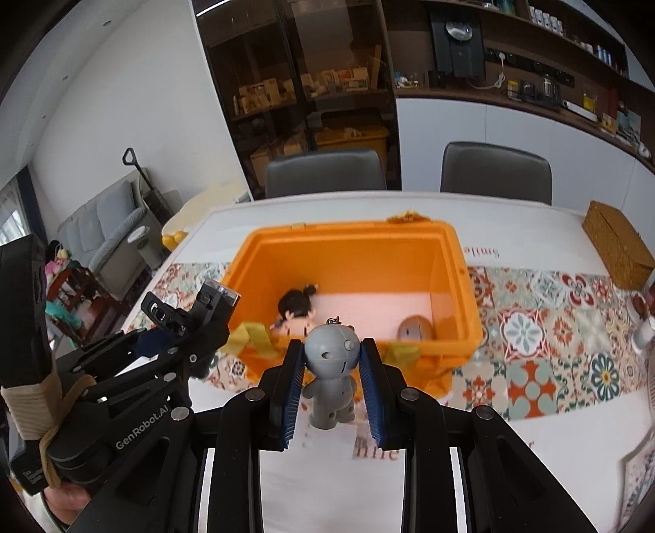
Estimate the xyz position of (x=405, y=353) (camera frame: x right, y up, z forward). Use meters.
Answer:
(0.059, -0.056, 0.189)

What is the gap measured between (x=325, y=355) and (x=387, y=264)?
277 mm

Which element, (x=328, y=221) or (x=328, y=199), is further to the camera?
(x=328, y=199)

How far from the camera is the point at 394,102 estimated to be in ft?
2.676

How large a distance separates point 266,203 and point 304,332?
0.554 meters

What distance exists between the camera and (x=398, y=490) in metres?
0.218

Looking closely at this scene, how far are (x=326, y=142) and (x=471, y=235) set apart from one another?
0.917m

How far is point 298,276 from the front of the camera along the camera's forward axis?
41.1cm

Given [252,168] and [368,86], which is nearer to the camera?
[368,86]

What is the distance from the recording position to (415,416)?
0.064m

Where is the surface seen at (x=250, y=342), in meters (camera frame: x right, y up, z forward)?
(-0.078, -0.058, 0.233)

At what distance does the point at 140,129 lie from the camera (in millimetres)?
1322

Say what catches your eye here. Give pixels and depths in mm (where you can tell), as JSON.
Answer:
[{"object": "grey robot figure keychain", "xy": [330, 368], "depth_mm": 106}, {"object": "woven box", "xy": [618, 250]}, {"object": "open orange bin", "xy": [351, 250], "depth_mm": 355}]

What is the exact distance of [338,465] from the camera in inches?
10.07

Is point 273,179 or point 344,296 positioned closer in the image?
point 344,296

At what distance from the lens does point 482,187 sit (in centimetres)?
60.5

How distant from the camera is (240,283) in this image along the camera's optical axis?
0.318 m

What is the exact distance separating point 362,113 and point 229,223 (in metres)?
1.135
